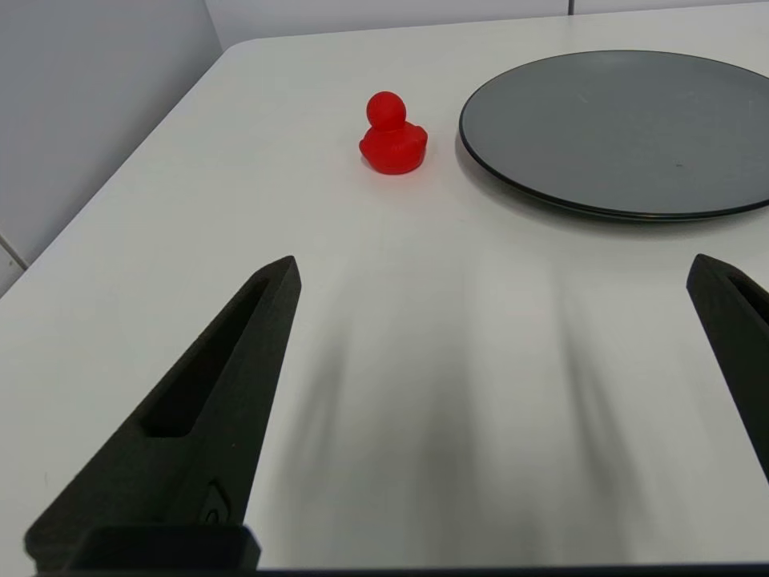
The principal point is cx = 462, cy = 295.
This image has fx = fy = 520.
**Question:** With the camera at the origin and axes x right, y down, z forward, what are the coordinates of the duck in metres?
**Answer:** (-0.045, -0.102, 0.334)

